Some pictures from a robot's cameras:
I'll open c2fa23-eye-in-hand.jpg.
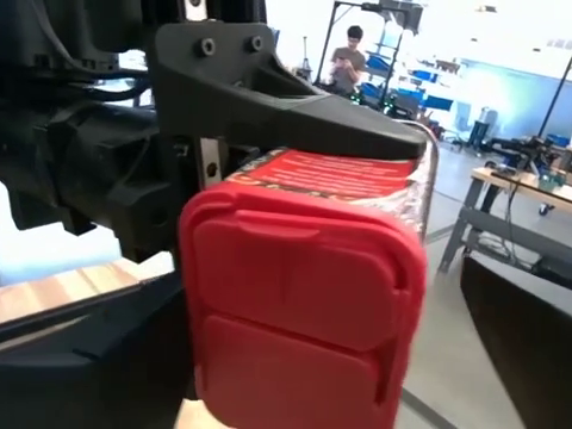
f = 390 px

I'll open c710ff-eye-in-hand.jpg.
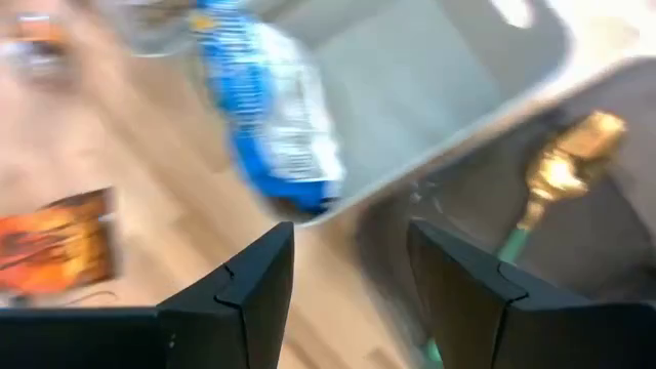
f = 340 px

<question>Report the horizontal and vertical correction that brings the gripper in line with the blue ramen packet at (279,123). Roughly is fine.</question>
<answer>Move 4 cm left and 2 cm up to align with the blue ramen packet at (279,123).</answer>
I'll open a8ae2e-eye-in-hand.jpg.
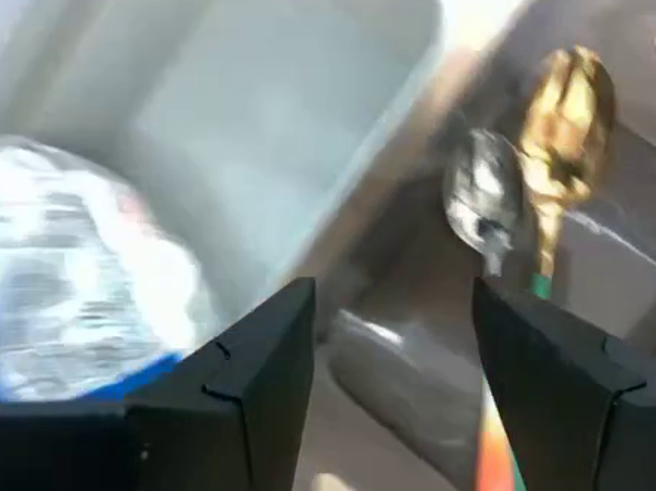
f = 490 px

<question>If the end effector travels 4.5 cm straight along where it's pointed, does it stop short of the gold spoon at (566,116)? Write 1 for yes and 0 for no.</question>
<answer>1</answer>
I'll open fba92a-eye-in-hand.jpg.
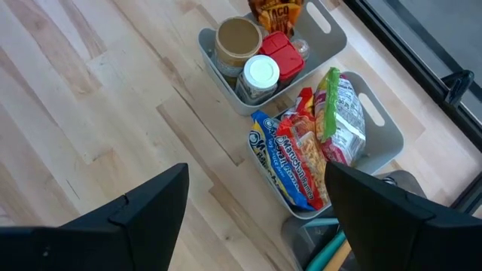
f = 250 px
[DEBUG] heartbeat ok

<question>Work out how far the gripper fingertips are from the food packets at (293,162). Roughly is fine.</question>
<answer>About 19 cm from the food packets at (293,162).</answer>
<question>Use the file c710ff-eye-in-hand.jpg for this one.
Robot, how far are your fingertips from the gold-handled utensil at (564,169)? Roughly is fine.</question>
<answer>Around 19 cm, I'd say.</answer>
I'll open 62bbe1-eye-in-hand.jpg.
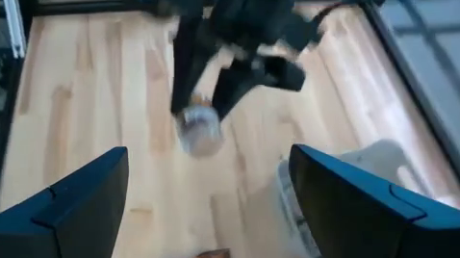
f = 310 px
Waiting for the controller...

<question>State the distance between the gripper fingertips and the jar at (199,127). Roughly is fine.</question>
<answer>It's 19 cm.</answer>
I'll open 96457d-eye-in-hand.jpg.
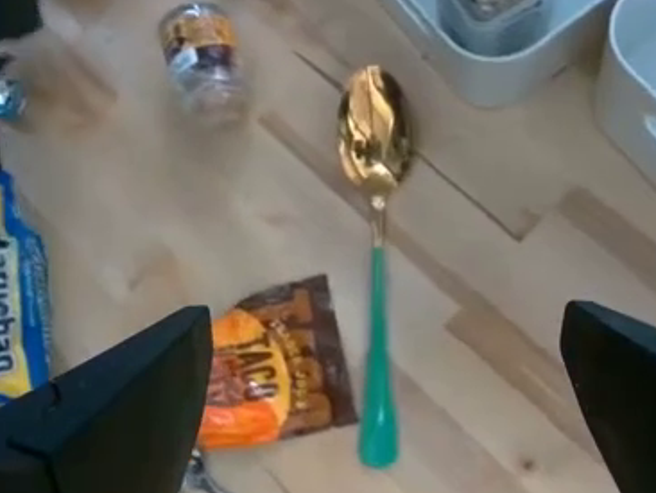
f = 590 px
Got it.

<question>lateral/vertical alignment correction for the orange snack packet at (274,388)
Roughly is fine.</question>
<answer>5 cm left and 13 cm down in the end effector's frame.</answer>
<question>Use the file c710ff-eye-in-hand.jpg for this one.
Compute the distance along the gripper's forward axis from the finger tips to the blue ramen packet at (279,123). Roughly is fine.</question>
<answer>Something like 8 cm.</answer>
